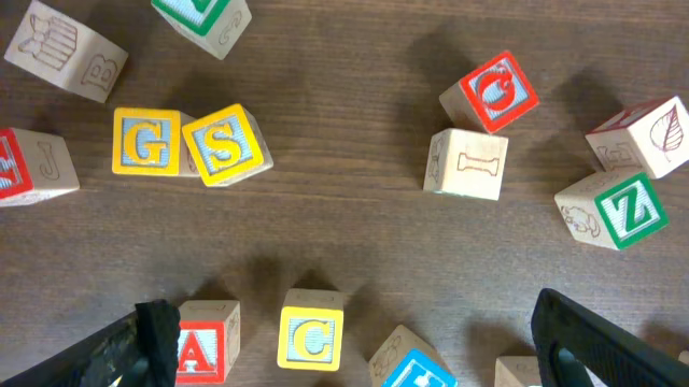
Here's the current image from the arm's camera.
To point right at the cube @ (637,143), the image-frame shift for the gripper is up.
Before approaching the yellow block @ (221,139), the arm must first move 2.2 inches to the left and 0.9 inches up.
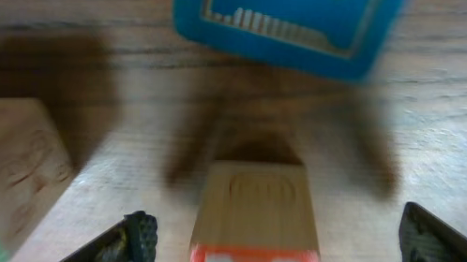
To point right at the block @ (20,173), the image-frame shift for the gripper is up.
